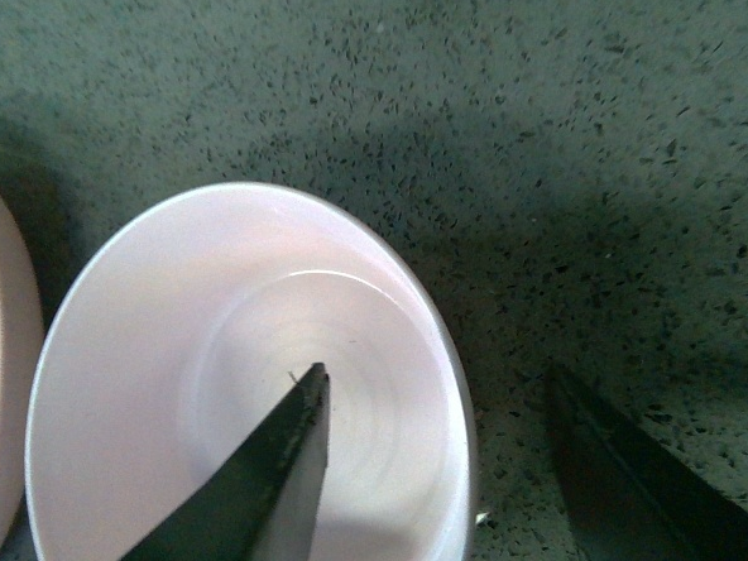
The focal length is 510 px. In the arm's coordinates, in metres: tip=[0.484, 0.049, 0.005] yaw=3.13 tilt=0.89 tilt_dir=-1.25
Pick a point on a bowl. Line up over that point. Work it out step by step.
Bowl: pixel (243, 283)
Going straight down, the gripper lands at: (472, 387)
Error right in the picture ≈ -0.066 m
Error up in the picture ≈ 0.031 m
Picture right, in the arm's axes = (cos(yaw), sin(yaw)) = (cos(3.13), sin(3.13)) = (-1.000, 0.012)
Picture up, in the arm's axes = (-sin(yaw), cos(yaw)) = (-0.012, -1.000)
Move = error right × picture right + error up × picture up = -0.066 × (-1.000, 0.012) + 0.031 × (-0.012, -1.000) = (0.066, -0.032) m
Target = tip + move = (0.484, 0.049) + (0.066, -0.032) = (0.550, 0.017) m
Length of the move = √(0.066² + (-0.032)²) = 0.073 m
Lined up before moving (within 0.02 m)? 0.073 ≥ 0.02, so no
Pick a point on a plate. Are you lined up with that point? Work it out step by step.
Plate: pixel (15, 313)
Going straight down, the gripper lands at: (472, 387)
Error right in the picture ≈ -0.158 m
Error up in the picture ≈ 0.026 m
Picture right, in the arm's axes = (cos(yaw), sin(yaw)) = (cos(3.13), sin(3.13)) = (-1.000, 0.012)
Picture up, in the arm's axes = (-sin(yaw), cos(yaw)) = (-0.012, -1.000)
Move = error right × picture right + error up × picture up = -0.158 × (-1.000, 0.012) + 0.026 × (-0.012, -1.000) = (0.158, -0.028) m
Target = tip + move = (0.484, 0.049) + (0.158, -0.028) = (0.642, 0.021) m
Length of the move = √(0.158² + (-0.028)²) = 0.160 m
Lined up (within 0.02 m)? 0.160 ≥ 0.02, so no
